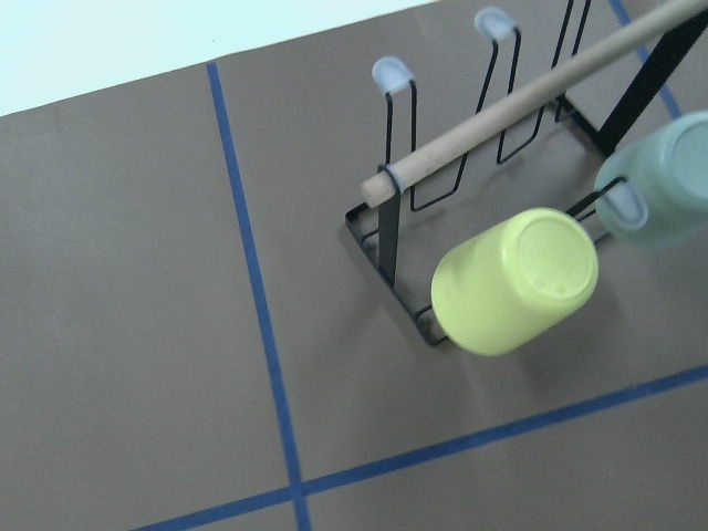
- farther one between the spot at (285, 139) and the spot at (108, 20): The spot at (108, 20).
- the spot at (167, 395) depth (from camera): 41.1 cm.
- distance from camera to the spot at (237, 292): 43.4 cm.
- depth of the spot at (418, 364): 41.0 cm.
